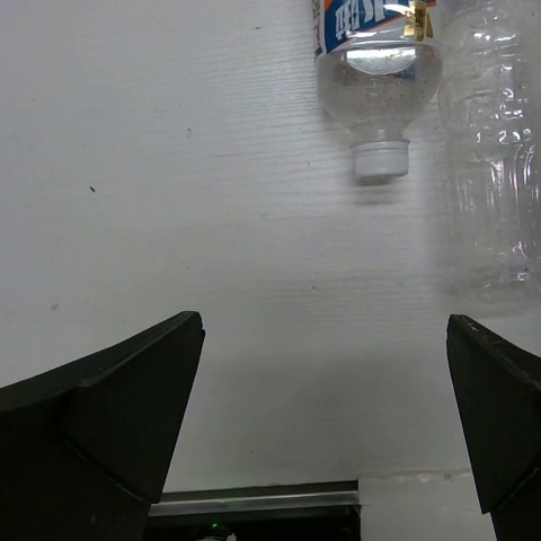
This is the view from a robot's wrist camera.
**In which direction and by how much should the end effector translate sideways to align with the bottle at pixel (377,51)?
[A] 23 mm to the right
[B] 23 mm to the left**
A

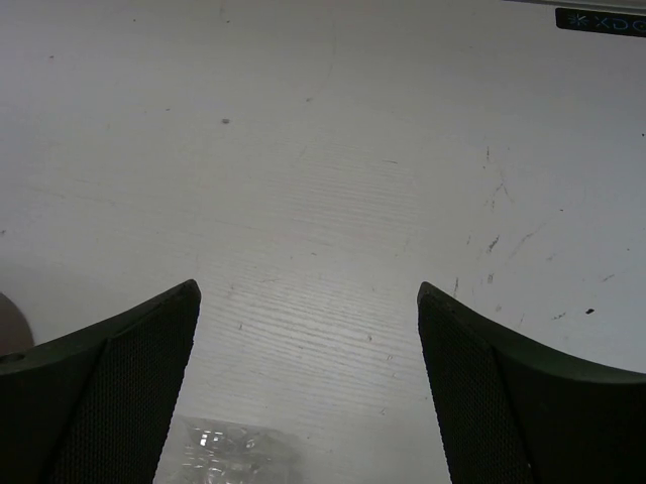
**In which direction and by how much should the end effector translate sideways to align with the black label?
[A] 276 mm to the left
[B] 276 mm to the right**
B

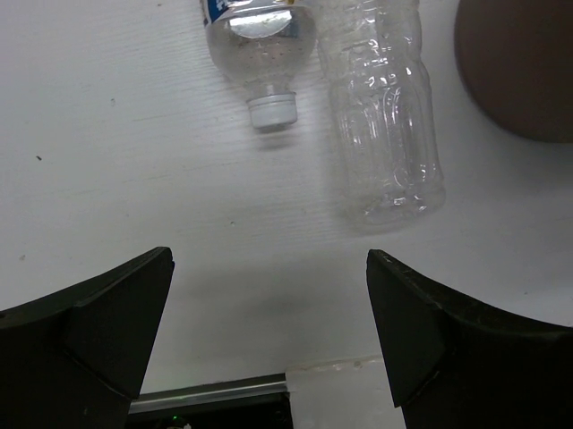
**In which direction and by how much should the end effector translate sideways to align with the bottle at pixel (369,37)?
[A] 55 mm to the left
[B] 55 mm to the right**
B

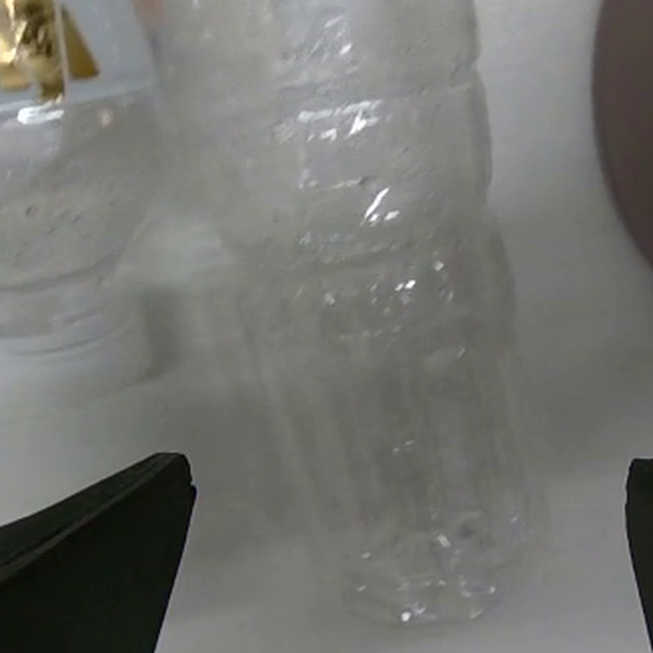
**In which direction and by how much should the end effector translate sideways to align with the bottle at pixel (319,25)?**
15 mm to the left.

